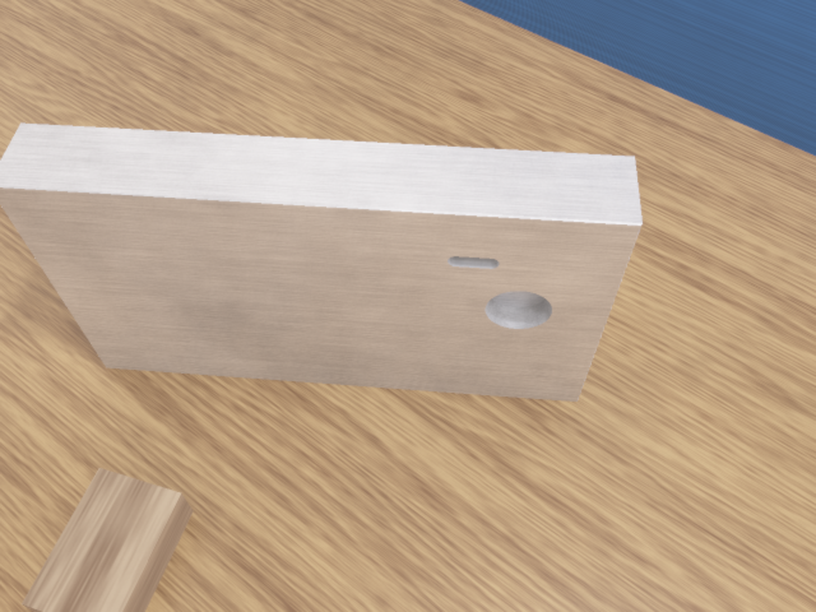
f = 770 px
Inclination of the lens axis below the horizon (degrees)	55
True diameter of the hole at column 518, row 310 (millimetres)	25
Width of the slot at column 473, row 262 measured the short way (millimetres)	6
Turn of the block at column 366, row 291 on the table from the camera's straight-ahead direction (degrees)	84
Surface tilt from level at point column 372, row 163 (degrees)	0
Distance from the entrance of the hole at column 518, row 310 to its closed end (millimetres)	10
